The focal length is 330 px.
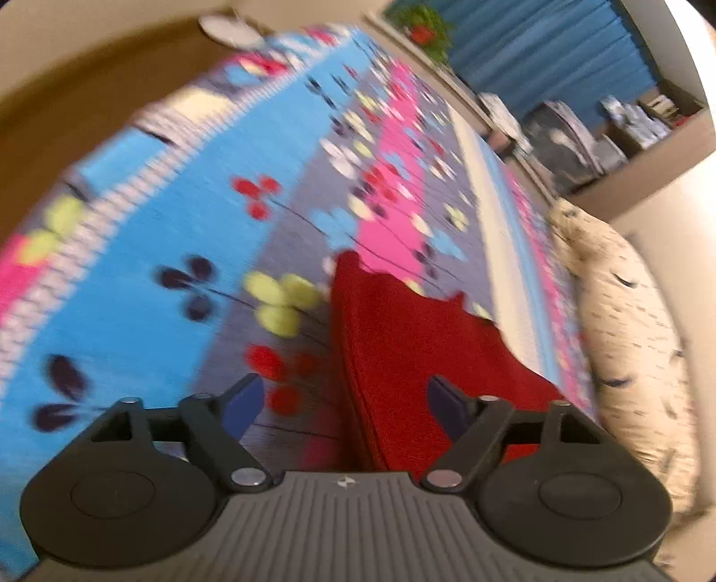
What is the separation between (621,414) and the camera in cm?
81.2

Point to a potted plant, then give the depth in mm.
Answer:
[425,27], 1511 mm

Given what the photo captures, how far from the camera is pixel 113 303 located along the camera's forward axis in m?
0.187

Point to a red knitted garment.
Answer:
[402, 349]

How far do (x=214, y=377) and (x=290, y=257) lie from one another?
0.141 m

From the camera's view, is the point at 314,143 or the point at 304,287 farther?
the point at 314,143

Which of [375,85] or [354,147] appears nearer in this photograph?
[354,147]

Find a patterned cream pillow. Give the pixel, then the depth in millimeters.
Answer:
(627, 323), 976 millimeters

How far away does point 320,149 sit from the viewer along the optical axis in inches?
17.25

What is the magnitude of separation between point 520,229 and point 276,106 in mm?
964

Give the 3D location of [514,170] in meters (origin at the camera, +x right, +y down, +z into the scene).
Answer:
(1.132, -0.881, 1.960)

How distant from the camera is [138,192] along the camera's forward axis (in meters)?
0.229

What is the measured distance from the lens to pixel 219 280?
252 mm

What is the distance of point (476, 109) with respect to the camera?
1753 millimetres

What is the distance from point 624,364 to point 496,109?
1.790 m

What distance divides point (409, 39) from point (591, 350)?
202.1 centimetres

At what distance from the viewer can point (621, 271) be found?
1110 millimetres

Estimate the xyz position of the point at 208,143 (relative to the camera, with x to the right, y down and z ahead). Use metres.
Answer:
(-0.149, -0.164, 0.302)

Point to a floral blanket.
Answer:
(178,250)

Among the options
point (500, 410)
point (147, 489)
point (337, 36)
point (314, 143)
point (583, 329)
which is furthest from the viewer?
point (583, 329)

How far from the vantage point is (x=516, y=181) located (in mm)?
1532
